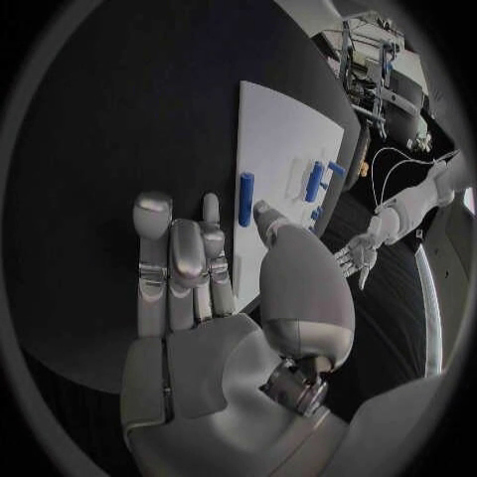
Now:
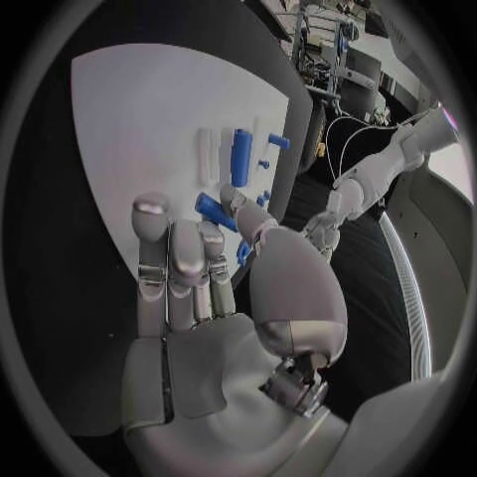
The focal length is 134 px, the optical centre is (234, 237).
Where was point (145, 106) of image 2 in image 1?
[270, 136]
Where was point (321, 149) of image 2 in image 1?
[364, 169]
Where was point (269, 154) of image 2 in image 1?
[325, 177]
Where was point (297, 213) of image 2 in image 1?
[338, 232]
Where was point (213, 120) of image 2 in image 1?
[299, 152]
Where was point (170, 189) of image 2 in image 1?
[270, 195]
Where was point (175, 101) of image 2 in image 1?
[284, 137]
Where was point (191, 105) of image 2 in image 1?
[291, 140]
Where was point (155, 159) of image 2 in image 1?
[268, 173]
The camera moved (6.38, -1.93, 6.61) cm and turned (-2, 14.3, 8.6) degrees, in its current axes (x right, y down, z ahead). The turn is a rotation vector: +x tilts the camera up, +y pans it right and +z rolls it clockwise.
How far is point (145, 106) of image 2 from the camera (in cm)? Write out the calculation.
Match in image 1: (270, 136)
Lens distortion: too large to triangulate
Depth ≈ 7.2 cm
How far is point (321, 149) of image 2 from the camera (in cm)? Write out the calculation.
Match in image 1: (364, 169)
Lens distortion: too large to triangulate
Depth ≈ 160.6 cm
